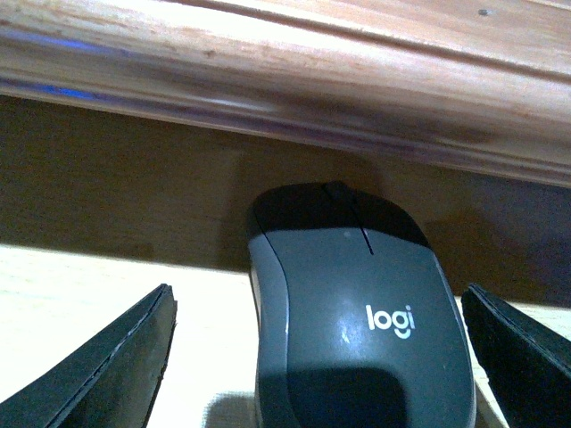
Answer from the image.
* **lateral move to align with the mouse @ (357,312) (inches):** right by 0.4
